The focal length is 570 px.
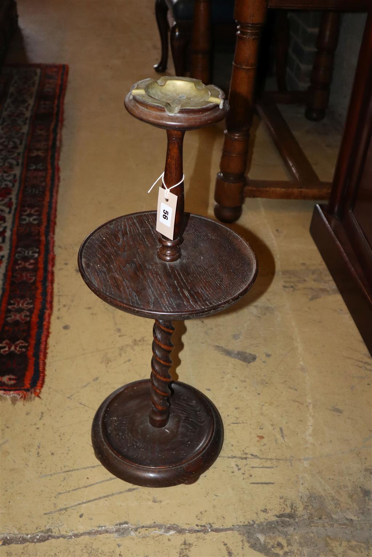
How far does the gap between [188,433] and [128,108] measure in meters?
0.87

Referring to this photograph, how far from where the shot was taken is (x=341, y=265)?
2.07 m

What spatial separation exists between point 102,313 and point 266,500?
0.84 metres

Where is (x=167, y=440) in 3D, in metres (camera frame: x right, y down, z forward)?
(-0.05, 0.42, 1.49)

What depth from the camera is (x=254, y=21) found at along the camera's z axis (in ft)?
6.28

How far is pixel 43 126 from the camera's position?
314 cm

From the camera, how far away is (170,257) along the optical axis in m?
1.21

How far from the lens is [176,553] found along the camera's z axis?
4.32 ft

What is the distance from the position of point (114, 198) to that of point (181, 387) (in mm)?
1166

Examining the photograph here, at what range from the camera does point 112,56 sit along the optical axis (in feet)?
13.6

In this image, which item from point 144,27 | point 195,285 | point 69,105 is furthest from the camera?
point 144,27

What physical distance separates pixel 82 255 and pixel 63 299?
2.68 feet

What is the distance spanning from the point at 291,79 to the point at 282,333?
7.87 ft

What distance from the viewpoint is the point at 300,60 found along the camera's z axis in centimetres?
353

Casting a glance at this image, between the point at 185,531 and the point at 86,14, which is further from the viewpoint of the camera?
the point at 86,14

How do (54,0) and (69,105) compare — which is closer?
(69,105)

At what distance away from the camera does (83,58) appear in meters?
4.09

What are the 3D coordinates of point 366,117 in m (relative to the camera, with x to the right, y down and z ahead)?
(0.62, -0.56, 1.98)

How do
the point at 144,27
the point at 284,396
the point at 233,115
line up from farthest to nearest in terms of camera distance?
the point at 144,27 → the point at 233,115 → the point at 284,396

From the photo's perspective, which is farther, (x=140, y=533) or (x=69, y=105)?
(x=69, y=105)

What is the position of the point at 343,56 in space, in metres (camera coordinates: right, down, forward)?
(0.88, -1.24, 3.20)

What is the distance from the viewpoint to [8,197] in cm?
254

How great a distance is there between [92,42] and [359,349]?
3.53 metres
